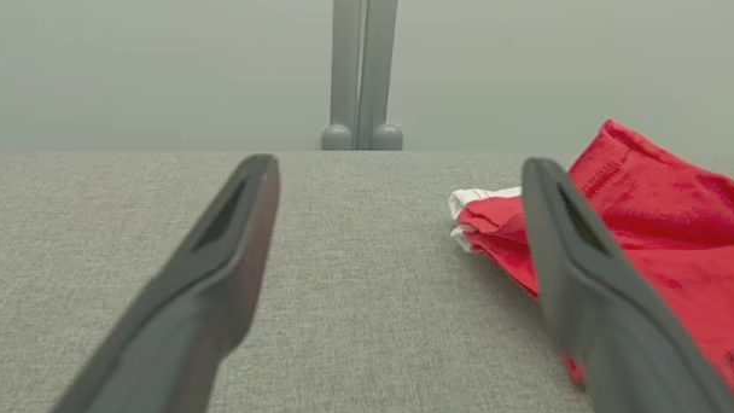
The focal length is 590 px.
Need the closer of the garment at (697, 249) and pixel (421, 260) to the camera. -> the garment at (697, 249)
